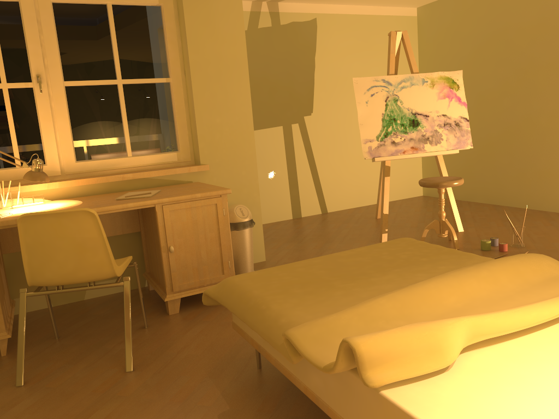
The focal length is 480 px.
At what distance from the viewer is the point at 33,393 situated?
7.07 ft

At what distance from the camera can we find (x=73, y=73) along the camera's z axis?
3318 mm

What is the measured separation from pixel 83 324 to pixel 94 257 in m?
0.82

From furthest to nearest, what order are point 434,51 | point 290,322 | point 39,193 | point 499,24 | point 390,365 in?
point 434,51
point 499,24
point 39,193
point 290,322
point 390,365

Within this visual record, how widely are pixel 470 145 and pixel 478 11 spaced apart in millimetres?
1905

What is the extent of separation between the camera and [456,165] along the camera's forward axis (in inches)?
233

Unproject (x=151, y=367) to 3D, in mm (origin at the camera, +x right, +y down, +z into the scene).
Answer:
(-608, 754, 2300)

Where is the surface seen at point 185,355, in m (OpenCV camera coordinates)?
(-0.47, 0.72, 2.40)

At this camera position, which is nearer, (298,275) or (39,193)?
(298,275)

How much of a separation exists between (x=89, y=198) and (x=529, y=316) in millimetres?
2631

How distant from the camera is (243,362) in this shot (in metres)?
2.28

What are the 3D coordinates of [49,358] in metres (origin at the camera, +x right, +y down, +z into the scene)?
(-1.18, 0.77, 2.49)

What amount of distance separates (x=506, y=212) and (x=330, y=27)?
2.83m

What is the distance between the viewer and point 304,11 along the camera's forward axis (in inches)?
213

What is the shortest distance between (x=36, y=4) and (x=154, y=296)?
2.08 meters

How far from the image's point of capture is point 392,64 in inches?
170

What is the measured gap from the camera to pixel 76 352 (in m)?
2.54

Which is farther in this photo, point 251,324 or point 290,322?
point 251,324

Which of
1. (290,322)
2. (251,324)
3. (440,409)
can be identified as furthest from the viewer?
(251,324)

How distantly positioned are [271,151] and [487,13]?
2.75 metres

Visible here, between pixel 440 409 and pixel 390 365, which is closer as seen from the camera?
pixel 440 409

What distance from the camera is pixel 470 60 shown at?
5.49 m

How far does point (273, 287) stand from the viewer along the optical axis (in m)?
2.00
